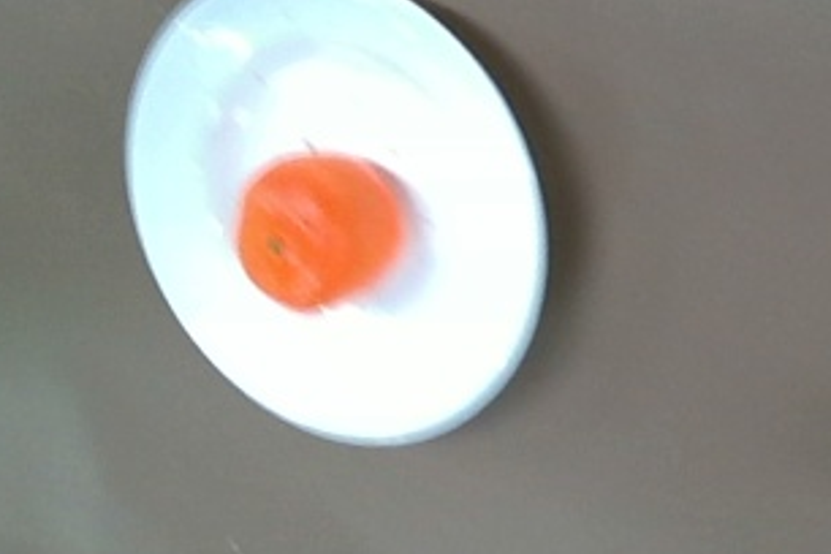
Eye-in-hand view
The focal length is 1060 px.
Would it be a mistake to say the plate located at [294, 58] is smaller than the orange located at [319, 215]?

Yes.

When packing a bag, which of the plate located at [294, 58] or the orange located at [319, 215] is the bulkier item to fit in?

The plate.

